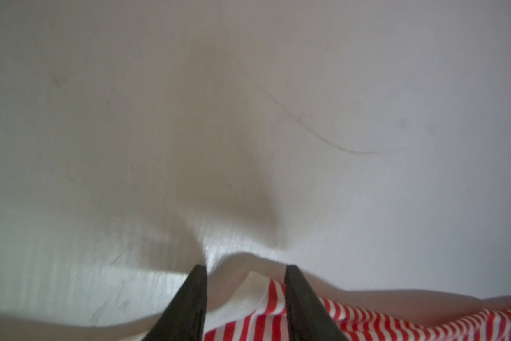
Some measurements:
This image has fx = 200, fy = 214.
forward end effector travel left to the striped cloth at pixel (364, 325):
1 centimetre
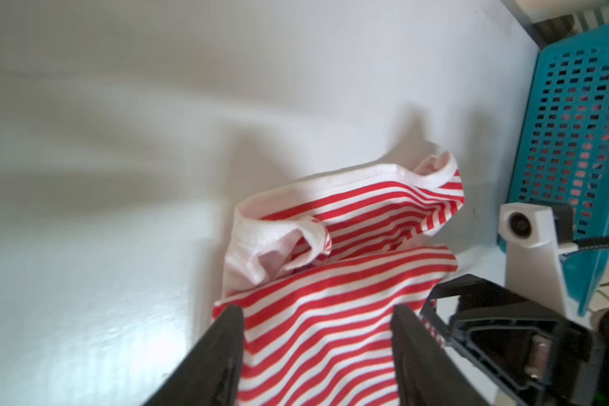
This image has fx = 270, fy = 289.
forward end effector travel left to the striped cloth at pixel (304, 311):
3 centimetres
